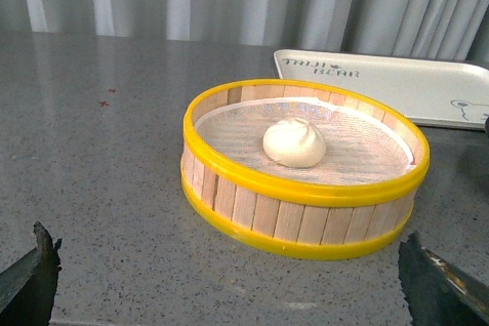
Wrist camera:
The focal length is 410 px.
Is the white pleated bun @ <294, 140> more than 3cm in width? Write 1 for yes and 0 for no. 1
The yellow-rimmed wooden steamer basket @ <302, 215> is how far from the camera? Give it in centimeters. 29.5
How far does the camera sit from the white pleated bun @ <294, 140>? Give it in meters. 0.364
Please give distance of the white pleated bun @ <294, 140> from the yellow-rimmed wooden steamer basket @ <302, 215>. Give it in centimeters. 9.2
